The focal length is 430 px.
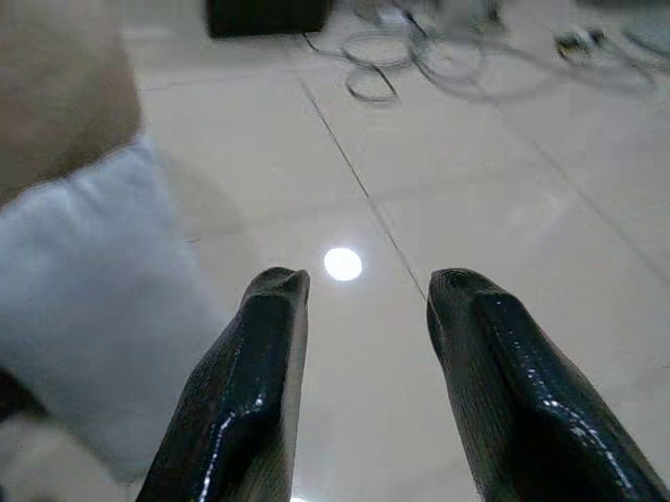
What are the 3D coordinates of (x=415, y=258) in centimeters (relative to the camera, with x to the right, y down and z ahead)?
(16.2, 2.4, 85.9)

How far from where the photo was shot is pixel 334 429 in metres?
0.641

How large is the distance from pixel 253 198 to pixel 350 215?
208 millimetres

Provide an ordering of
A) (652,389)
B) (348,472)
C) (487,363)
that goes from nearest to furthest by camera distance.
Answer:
(487,363), (348,472), (652,389)

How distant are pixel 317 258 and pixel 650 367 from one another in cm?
64.8

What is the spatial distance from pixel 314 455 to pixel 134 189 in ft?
1.442

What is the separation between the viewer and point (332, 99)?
1155mm

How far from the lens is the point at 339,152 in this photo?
1.025m

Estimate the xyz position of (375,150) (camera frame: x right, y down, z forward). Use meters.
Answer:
(0.100, -0.237, 1.044)

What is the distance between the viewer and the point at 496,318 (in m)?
0.069

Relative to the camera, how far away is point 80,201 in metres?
0.412

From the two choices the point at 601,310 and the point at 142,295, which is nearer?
the point at 142,295

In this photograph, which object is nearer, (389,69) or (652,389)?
(652,389)

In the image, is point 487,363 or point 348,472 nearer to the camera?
point 487,363

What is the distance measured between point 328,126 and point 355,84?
222 mm

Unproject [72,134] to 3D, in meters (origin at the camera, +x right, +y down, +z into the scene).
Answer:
(-0.308, -0.133, 0.502)

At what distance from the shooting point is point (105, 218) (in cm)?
41.6

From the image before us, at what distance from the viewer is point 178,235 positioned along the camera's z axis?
1.579 feet

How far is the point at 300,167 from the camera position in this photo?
0.977m

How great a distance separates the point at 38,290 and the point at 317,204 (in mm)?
598

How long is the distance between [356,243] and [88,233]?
1.768ft

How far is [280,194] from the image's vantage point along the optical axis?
0.921m

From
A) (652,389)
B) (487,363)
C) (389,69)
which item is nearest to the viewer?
(487,363)
